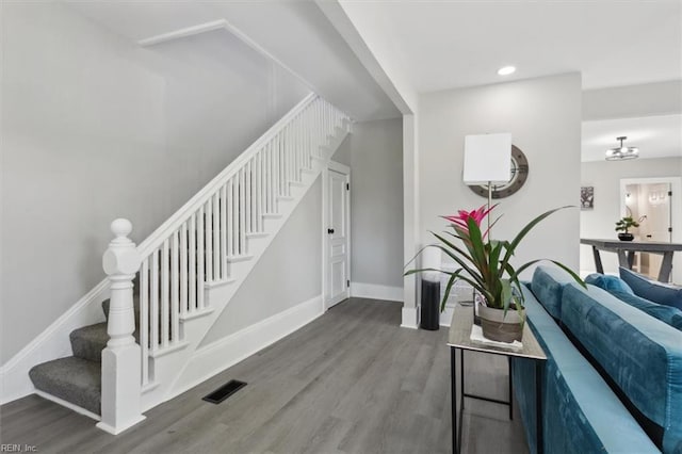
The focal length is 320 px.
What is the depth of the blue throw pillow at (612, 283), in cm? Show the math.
Edge pixels: (584, 279), (632, 289)
Actual span: about 25.3 cm
Apparent span = sqrt((632 - 584)^2 + (289 - 279)^2) = 49 px
Distance from the camera = focal length * actual span / apparent span = 320 * 25.3 / 49 = 165.2 cm
